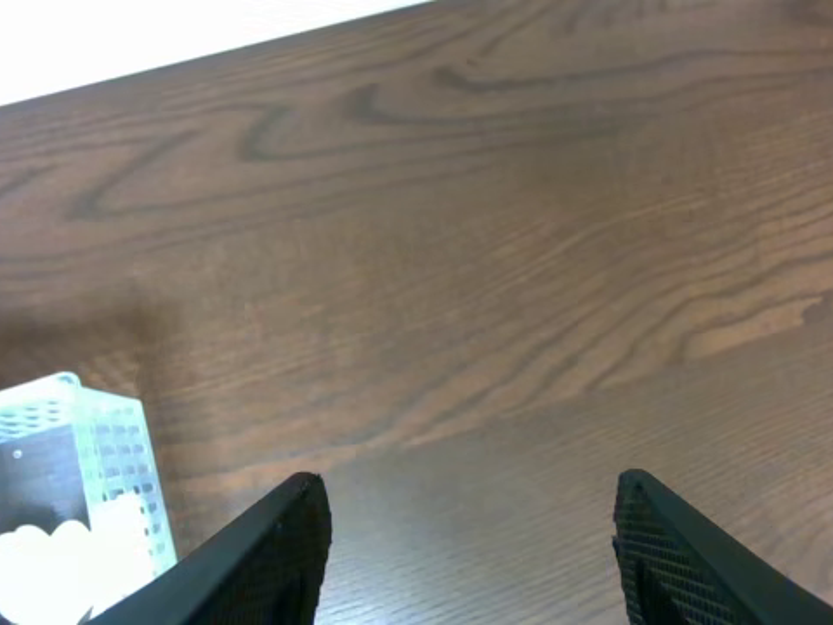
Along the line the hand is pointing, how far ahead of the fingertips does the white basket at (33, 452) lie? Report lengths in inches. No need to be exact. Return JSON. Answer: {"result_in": 10}
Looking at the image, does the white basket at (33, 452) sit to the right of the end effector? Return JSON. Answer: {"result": false}
